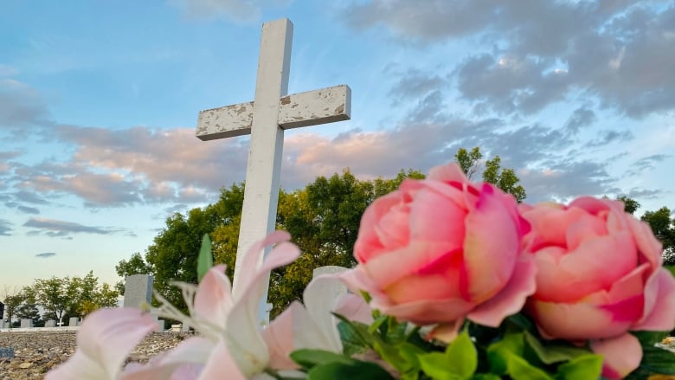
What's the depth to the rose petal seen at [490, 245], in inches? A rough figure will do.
16
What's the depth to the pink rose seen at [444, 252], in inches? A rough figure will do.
16
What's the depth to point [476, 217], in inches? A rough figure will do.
16
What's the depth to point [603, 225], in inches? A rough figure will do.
16
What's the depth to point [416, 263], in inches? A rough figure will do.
16
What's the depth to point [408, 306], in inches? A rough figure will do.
16
